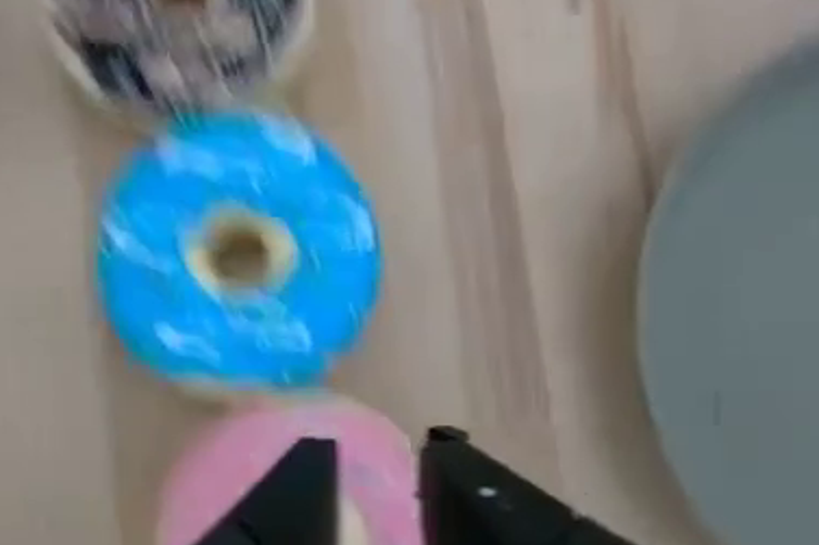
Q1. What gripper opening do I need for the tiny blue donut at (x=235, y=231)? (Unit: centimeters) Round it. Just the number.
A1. 8

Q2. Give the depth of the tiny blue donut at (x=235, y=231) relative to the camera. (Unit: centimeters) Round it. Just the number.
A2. 20

